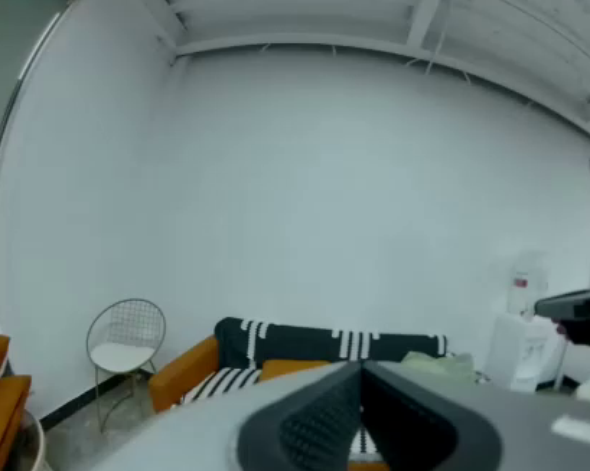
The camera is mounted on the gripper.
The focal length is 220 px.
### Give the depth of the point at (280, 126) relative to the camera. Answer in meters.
About 1.62 metres

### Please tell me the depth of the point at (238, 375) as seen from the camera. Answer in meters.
About 1.31 metres

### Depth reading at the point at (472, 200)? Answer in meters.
About 1.30 metres

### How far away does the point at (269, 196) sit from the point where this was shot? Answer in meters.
About 1.60 metres

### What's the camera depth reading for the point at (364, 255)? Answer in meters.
About 1.45 metres

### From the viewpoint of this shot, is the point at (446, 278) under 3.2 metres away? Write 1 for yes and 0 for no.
1

